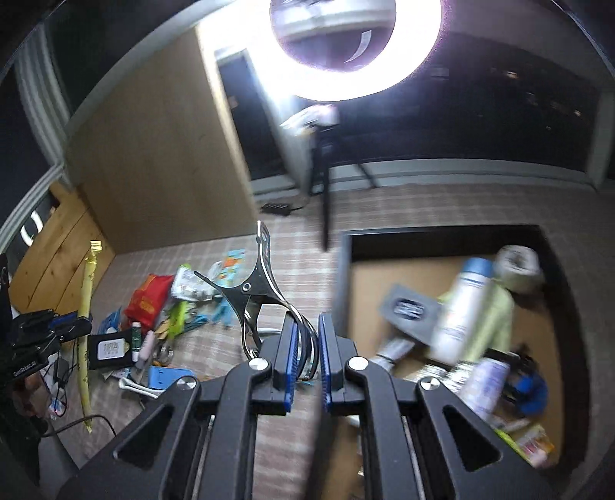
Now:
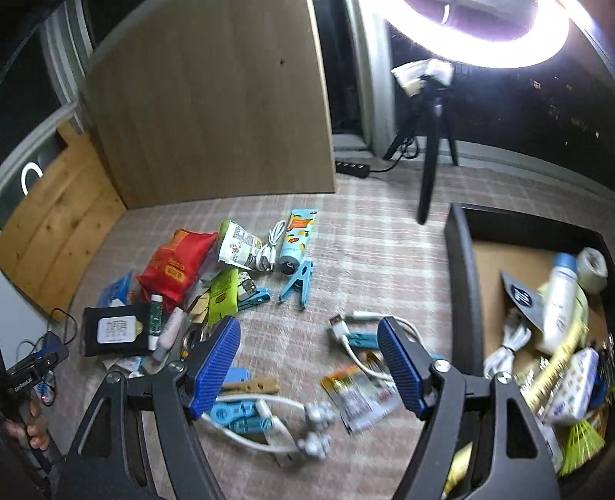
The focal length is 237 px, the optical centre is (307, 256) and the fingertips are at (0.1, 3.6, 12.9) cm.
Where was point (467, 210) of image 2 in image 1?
[355, 236]
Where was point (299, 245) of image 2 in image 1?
[227, 281]
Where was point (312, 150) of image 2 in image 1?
[236, 202]
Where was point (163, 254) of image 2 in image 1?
[138, 294]
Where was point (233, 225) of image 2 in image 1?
[183, 269]
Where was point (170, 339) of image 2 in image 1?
[146, 353]
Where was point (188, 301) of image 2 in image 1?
[156, 325]
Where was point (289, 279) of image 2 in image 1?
[219, 306]
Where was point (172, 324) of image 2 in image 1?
[147, 342]
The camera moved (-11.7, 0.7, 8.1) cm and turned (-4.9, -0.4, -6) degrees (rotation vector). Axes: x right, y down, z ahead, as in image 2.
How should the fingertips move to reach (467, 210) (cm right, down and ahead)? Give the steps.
In image 1: (355, 236)
Lens distortion: too large to triangulate
Depth ≈ 22.8 cm
Right of the camera ≈ 18.8 cm
Down from the camera ≈ -5.4 cm
Offset = (right, down, depth) − fingertips = (18.8, -5.4, 22.8) − (0.1, 3.6, 12.9) = (18.7, -9.0, 9.9) cm
Between the fingers? no
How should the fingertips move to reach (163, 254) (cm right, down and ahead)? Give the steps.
In image 1: (138, 294)
Lens distortion: too large to triangulate
Depth ≈ 27.0 cm
Right of the camera ≈ -19.0 cm
Down from the camera ≈ -0.2 cm
Offset = (right, down, depth) − fingertips = (-19.0, -0.2, 27.0) − (0.1, 3.6, 12.9) = (-19.1, -3.8, 14.1) cm
Between the fingers? no
